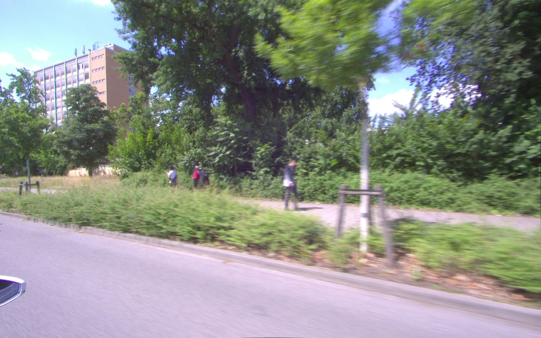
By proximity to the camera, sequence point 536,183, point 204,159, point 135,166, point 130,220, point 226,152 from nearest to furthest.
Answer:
point 130,220, point 536,183, point 226,152, point 204,159, point 135,166

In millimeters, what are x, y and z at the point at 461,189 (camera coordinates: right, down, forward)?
(6386, 494, 9244)

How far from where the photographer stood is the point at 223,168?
1440 cm

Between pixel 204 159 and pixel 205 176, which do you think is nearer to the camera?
pixel 205 176

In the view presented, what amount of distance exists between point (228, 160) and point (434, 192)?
8.57 m

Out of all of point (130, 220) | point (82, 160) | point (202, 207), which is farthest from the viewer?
point (82, 160)

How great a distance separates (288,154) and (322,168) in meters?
1.79

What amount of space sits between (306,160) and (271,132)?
3392 millimetres

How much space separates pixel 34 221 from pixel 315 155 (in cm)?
1035

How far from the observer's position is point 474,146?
9.20m

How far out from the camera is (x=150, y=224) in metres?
6.29

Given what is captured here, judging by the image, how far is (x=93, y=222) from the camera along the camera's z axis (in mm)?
7668

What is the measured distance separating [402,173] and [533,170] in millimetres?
3602

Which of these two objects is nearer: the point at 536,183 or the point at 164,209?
the point at 164,209

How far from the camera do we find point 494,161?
8.88 m

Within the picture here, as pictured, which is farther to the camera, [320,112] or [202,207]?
[320,112]

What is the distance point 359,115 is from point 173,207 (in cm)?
3086

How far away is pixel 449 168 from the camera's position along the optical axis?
9.22 meters

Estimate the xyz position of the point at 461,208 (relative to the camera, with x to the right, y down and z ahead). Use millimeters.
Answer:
(5782, 997, 8395)

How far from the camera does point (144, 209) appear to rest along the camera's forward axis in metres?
6.39

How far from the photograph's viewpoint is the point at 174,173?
1362cm

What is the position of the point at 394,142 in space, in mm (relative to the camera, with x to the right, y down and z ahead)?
(4989, -1222, 11194)

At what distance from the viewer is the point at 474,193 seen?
8.73 m
